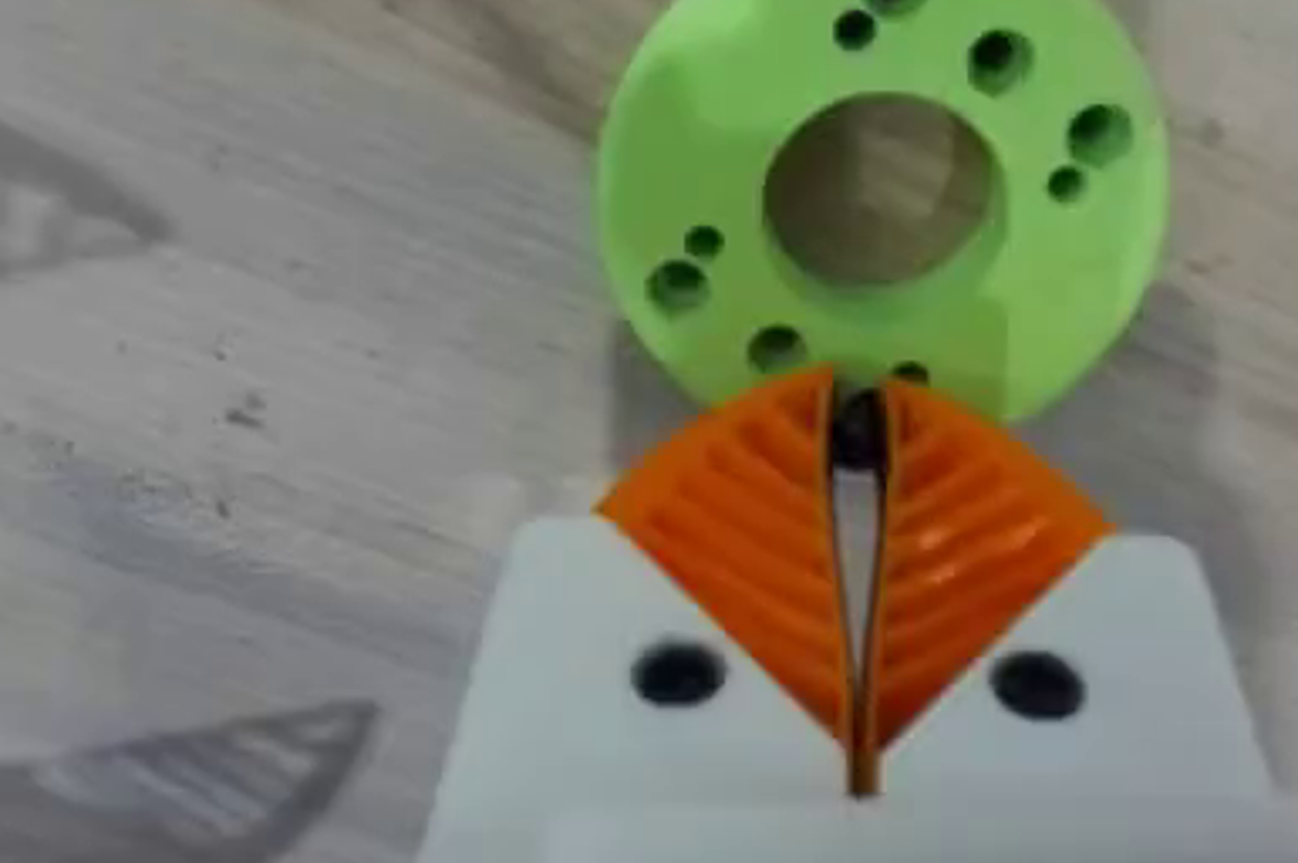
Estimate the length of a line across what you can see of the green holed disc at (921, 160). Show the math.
Physical size ≈ 9.0 cm
Endpoints: (600, 139), (1165, 177)
Size in the image = √((1165 - 600)² + (177 - 139)²) = 566 px
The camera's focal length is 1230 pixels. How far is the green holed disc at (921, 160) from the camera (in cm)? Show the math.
Distance from the camera = focal length · physical size / size in the image = 1230 · 9.0 / 566 = 19.6 cm
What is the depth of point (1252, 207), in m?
0.211
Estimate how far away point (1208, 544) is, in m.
0.237
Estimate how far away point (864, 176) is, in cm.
20.5
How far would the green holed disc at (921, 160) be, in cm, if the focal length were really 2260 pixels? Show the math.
Distance from the camera = focal length · physical size / size in the image = 2260 · 9.0 / 566 = 35.9 cm
